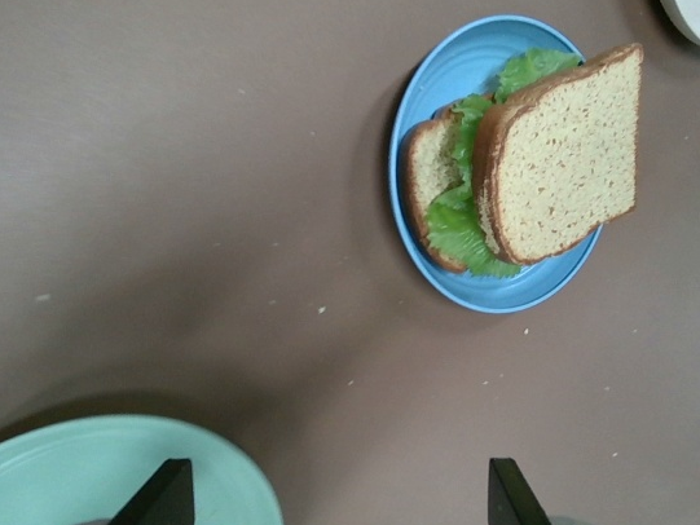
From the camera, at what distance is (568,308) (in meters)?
0.415

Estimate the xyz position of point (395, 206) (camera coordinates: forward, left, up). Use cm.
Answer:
(30.5, -2.8, 3.4)

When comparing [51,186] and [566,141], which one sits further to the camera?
[566,141]

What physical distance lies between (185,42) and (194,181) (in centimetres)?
7.2

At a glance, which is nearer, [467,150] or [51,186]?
[51,186]

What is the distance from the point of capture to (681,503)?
0.537 meters

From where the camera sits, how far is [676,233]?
0.465 metres

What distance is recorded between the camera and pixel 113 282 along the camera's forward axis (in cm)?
26.6

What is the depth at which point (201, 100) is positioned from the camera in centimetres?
27.4

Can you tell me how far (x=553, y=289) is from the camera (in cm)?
36.8

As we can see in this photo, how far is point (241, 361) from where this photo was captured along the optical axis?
300mm

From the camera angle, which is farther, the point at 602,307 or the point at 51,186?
the point at 602,307

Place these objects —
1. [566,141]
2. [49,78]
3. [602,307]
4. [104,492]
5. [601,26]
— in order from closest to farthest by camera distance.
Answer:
[49,78] < [104,492] < [566,141] < [601,26] < [602,307]

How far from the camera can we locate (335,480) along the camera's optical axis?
339mm

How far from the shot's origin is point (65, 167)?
25.1cm

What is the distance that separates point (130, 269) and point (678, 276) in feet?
1.592

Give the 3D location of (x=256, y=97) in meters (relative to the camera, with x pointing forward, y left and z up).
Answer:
(0.286, 0.052, 0.092)

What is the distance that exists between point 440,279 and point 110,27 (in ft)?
0.765

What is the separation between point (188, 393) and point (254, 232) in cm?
10.0

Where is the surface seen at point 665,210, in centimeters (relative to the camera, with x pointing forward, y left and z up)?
(45.3, -29.5, 4.9)

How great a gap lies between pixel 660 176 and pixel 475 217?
251 millimetres

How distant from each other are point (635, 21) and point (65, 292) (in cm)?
45.7

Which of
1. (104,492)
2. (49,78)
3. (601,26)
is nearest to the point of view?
(49,78)
